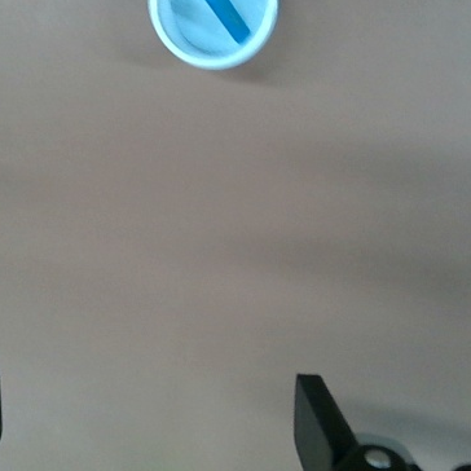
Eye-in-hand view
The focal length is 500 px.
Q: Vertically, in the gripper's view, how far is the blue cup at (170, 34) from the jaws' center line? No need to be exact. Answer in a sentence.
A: Go 16 centimetres up.
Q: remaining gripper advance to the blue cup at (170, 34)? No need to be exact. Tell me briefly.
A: Still 24 centimetres.
